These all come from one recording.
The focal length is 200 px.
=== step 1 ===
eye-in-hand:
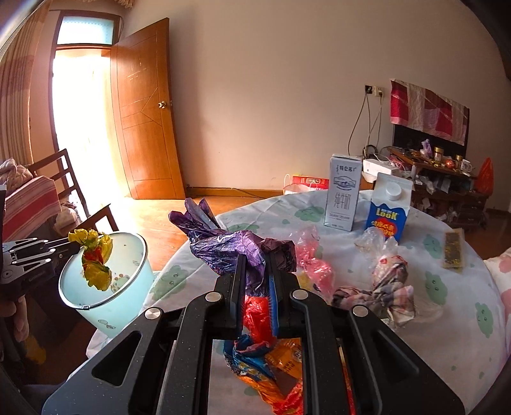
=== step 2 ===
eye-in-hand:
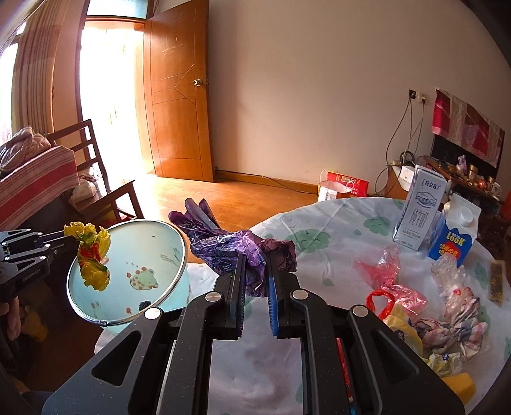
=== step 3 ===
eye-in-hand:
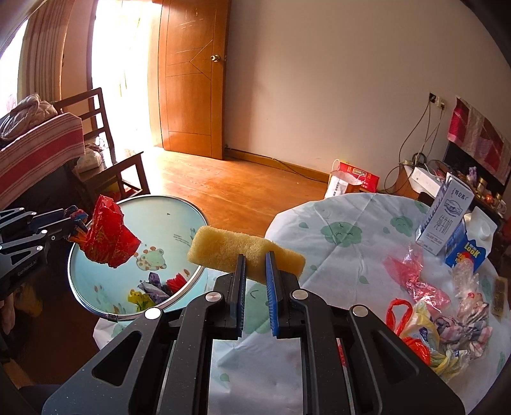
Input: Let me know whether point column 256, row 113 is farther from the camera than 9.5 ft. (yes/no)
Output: No.
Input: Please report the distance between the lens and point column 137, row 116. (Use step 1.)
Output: 5.1 ft.
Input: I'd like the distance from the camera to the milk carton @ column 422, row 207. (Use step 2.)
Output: 0.7 ft.
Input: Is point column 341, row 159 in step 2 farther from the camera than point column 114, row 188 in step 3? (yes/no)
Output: Yes.
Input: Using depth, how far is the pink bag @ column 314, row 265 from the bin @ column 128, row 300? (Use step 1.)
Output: 0.9 ft.
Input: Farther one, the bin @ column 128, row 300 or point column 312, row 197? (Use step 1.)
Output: Point column 312, row 197.
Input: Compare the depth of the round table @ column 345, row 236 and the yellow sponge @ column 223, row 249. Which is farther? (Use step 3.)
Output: The round table.
